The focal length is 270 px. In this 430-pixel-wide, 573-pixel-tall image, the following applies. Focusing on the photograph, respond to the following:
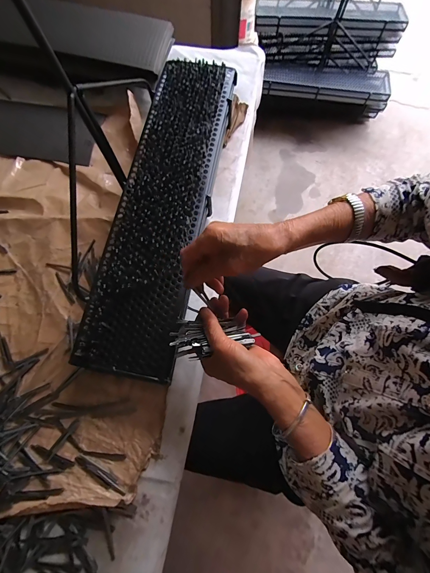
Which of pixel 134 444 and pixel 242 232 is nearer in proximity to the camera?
pixel 242 232

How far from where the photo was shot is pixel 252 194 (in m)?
1.23

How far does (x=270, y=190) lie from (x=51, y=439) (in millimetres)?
1205

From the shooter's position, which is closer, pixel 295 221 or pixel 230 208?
pixel 295 221

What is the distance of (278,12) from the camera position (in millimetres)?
1228

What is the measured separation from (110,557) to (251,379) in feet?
1.07

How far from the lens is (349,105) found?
1.25 metres

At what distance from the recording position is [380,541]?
0.26 metres

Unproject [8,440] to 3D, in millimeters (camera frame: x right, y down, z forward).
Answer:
(-309, 232, 403)

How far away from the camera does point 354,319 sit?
0.38 meters

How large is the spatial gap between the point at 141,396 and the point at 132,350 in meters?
0.09

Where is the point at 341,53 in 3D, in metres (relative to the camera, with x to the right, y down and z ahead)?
(0.579, -1.072, 1.237)

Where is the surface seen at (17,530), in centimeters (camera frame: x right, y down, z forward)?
(-26.8, 33.2, 36.6)

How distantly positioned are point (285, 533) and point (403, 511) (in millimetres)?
852

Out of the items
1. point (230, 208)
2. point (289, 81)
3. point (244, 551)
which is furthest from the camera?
point (289, 81)

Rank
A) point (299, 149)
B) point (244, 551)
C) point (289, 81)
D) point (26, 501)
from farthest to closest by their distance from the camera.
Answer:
point (299, 149) → point (289, 81) → point (244, 551) → point (26, 501)

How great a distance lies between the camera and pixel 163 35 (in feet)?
1.91

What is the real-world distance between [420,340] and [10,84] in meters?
0.93

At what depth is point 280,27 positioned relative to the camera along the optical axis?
1.15 metres

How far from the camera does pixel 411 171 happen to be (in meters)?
1.41

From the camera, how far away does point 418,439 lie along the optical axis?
231 mm

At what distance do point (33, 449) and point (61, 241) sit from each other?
0.34 metres

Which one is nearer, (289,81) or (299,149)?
(289,81)
